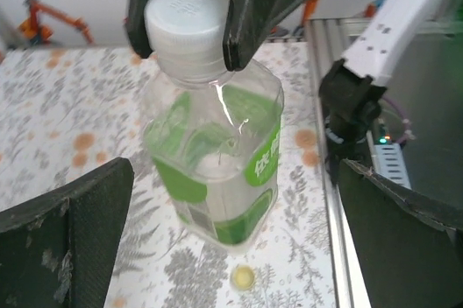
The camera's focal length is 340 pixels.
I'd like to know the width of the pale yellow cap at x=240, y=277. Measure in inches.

1.3

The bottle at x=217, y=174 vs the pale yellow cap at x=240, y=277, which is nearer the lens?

bottle

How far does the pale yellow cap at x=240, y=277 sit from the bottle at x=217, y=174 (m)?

0.380

